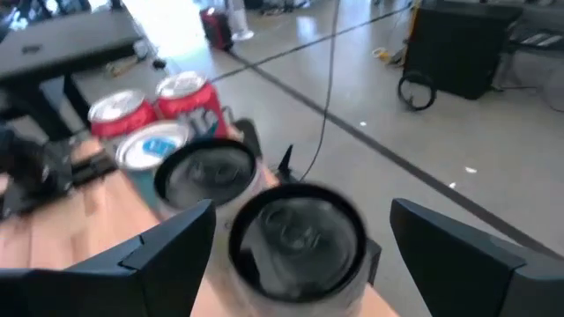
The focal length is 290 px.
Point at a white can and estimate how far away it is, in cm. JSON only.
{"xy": [212, 171], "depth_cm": 14.9}
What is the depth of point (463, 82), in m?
2.089
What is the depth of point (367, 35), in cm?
327.8
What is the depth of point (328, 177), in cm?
170.9
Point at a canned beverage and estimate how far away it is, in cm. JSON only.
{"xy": [122, 113], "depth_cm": 27.4}
